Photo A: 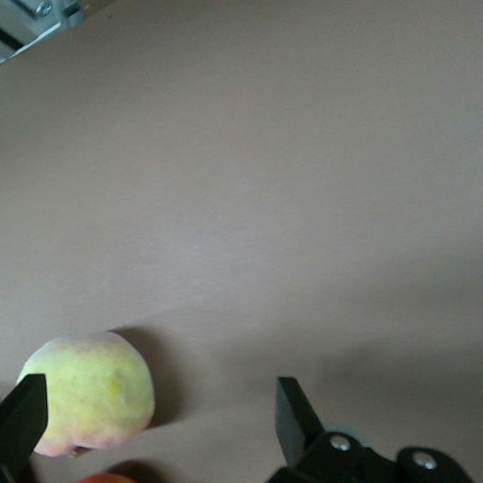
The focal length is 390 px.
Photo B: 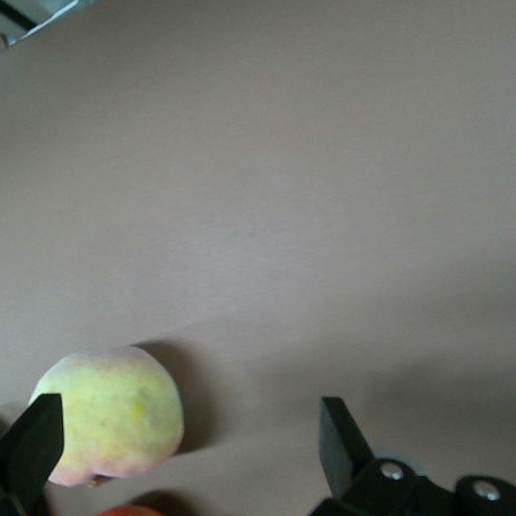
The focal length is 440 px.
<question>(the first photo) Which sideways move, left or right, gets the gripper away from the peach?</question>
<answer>Right</answer>
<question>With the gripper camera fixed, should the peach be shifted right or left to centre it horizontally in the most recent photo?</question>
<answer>Right</answer>
